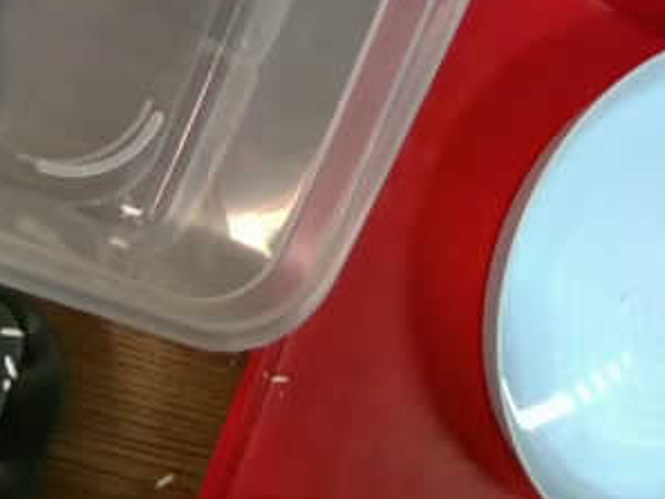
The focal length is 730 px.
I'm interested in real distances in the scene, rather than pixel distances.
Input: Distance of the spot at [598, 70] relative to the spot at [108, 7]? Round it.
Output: 17 cm
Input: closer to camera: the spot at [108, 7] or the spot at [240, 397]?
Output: the spot at [108, 7]
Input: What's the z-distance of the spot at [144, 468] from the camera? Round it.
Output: 22 cm
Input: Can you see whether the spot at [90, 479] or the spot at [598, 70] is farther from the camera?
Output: the spot at [598, 70]
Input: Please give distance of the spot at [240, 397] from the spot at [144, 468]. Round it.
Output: 4 cm
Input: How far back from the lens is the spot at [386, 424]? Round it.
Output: 26 cm
